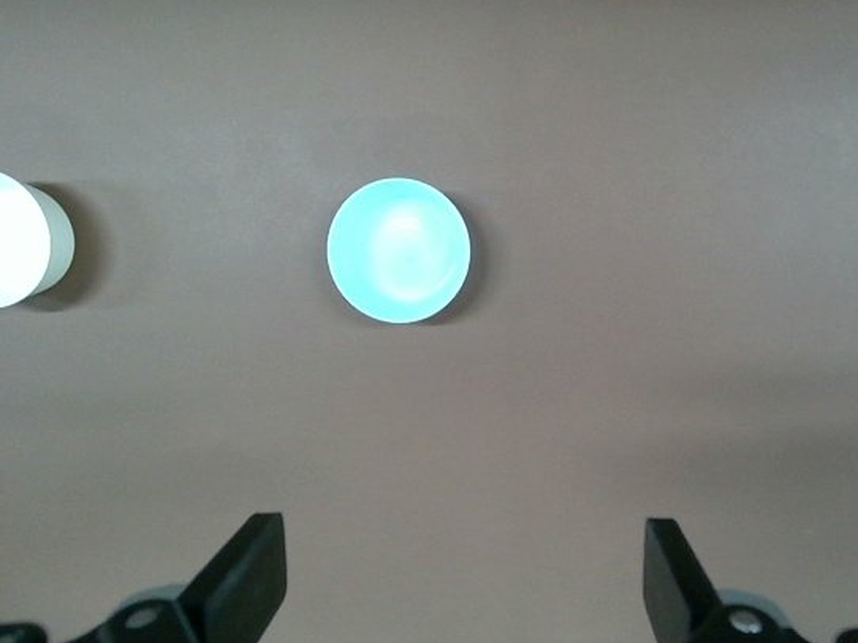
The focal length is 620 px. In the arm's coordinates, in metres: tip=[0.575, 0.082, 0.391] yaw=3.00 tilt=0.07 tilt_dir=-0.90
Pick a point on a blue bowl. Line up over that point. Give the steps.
Blue bowl: pixel (399, 246)
Going straight down, the gripper lands at: (516, 345)
Offset right in the picture ≈ -0.102 m
Offset up in the picture ≈ 0.089 m
Picture right, in the arm's axes = (cos(yaw), sin(yaw)) = (cos(3.00), sin(3.00)) = (-0.990, 0.141)
Picture up, in the arm's axes = (-sin(yaw), cos(yaw)) = (-0.141, -0.990)
Move = offset right × picture right + offset up × picture up = -0.102 × (-0.990, 0.141) + 0.089 × (-0.141, -0.990) = (0.088, -0.102) m
Target = tip + move = (0.575, 0.082) + (0.088, -0.102) = (0.663, -0.020) m
Length of the move = √(0.088² + (-0.102)²) = 0.135 m
Lined up already (within 0.02 m)? 0.135 ≥ 0.02, so no
